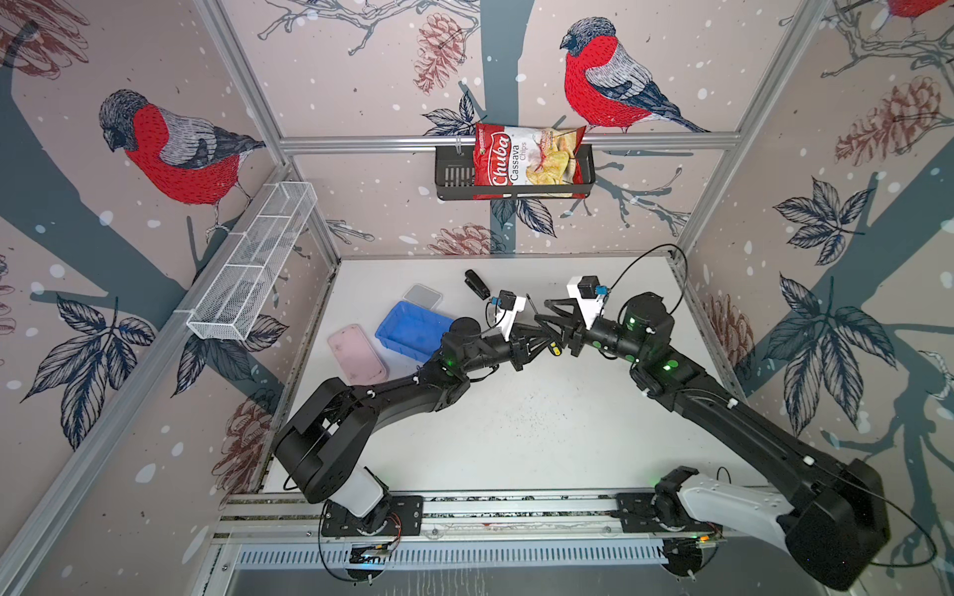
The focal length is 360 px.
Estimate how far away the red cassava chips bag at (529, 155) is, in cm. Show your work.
Physical size ≈ 13.4 cm
Endpoints: (528, 184), (530, 126)
Size in the image = sqrt((530 - 528)^2 + (184 - 126)^2) = 58 px
Distance = focal length * physical size / size in the image = 360 * 13.4 / 58 = 83.2 cm
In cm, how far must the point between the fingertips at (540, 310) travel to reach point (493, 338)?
10.8
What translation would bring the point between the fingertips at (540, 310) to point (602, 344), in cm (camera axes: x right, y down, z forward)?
9.9, 5.5, -7.7
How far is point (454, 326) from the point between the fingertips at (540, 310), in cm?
17.7
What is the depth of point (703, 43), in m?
0.804
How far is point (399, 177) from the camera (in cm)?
105.7
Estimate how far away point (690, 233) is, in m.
1.186
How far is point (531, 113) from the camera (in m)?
0.928
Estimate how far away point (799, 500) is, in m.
0.422
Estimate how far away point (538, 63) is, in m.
0.843
